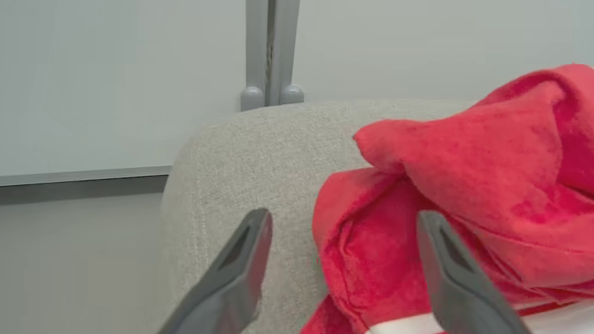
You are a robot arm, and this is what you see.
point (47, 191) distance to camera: 73.2 cm
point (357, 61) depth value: 66.5 cm
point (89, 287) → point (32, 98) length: 30.3 cm
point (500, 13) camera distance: 59.9 cm
